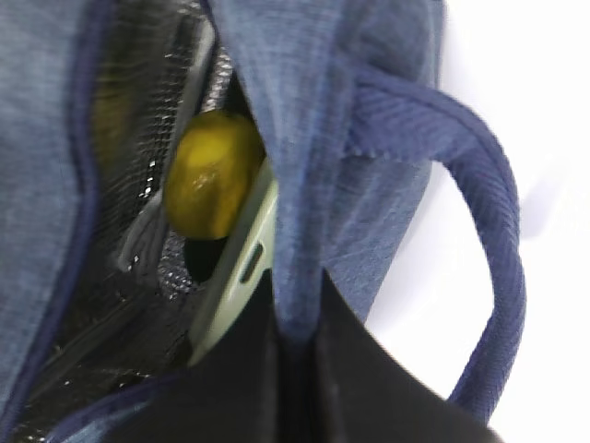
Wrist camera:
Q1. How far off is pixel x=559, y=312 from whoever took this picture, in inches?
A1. It's 8.4in away.

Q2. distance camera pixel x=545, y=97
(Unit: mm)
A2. Close to 212mm.

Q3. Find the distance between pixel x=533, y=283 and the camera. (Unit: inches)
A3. 8.6in.

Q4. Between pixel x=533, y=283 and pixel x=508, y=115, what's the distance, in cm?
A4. About 8.1cm apart.

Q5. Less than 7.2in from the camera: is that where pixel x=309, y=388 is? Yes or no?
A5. Yes.

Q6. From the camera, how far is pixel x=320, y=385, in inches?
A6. 2.9in.

